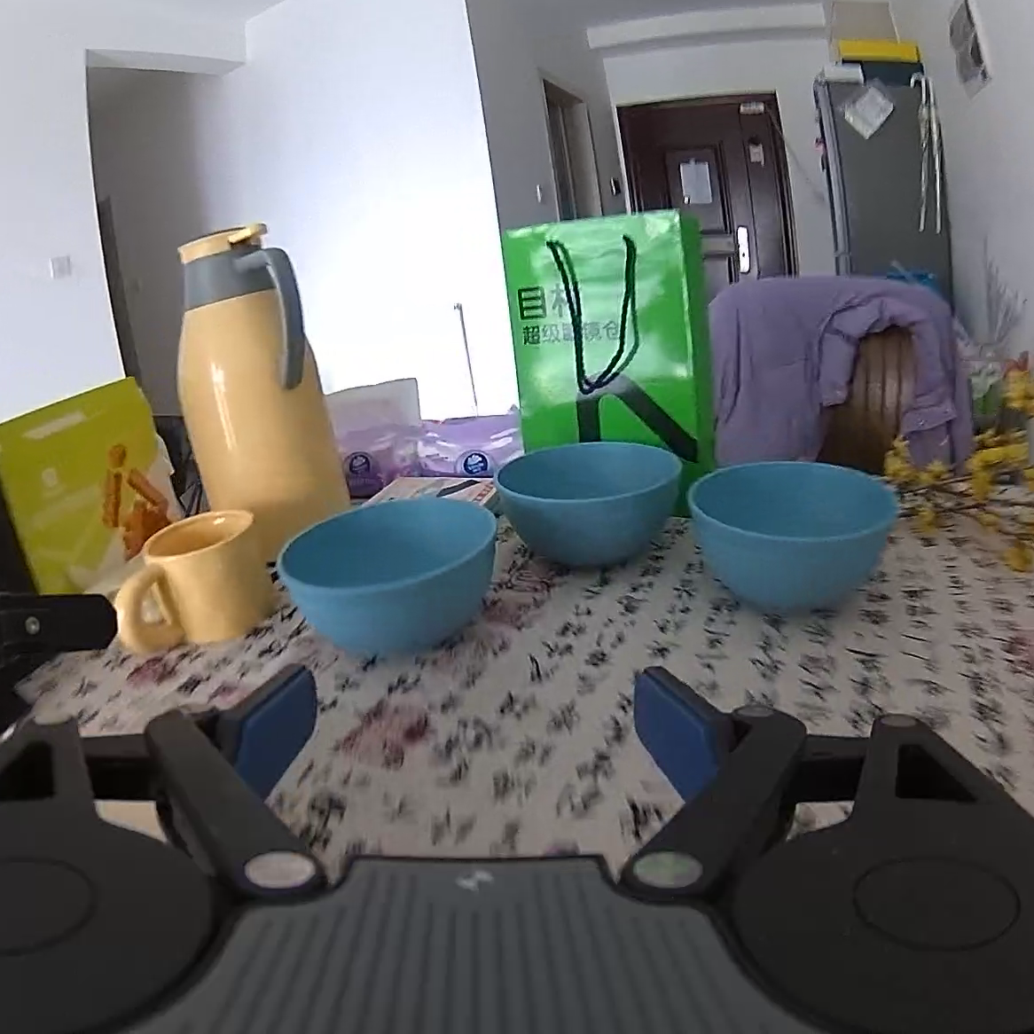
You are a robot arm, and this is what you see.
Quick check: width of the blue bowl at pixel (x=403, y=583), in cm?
approximately 12.7 cm
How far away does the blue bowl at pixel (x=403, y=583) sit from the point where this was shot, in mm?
approximately 371 mm
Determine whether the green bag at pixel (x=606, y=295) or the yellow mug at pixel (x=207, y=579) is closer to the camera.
the yellow mug
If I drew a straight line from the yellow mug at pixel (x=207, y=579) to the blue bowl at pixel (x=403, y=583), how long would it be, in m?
approximately 0.183 m
